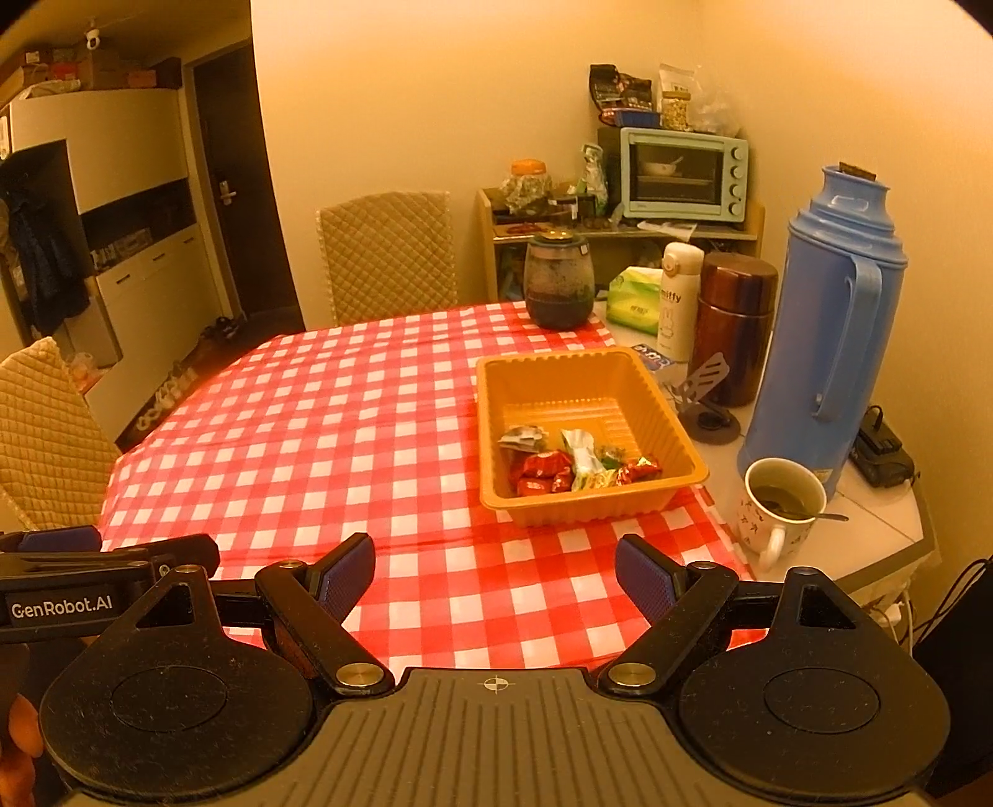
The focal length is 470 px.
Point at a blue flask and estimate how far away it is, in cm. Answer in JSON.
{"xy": [825, 323], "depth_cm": 32.4}
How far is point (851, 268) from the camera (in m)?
0.282
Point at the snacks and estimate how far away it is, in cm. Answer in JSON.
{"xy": [568, 463], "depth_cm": 49.3}
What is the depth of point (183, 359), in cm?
249.8
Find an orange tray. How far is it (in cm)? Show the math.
Location: (673, 434)
Opposite edges: (479, 444), (682, 428)
Apparent size = sqrt((682 - 479)^2 + (444 - 428)^2) = 204 px
Real size: about 21.6 cm
Distance from the camera = focal length * real size / apparent size = 470 * 21.6 / 204 = 49.8 cm
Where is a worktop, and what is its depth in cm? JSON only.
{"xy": [348, 423], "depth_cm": 63.2}
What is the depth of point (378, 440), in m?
0.594
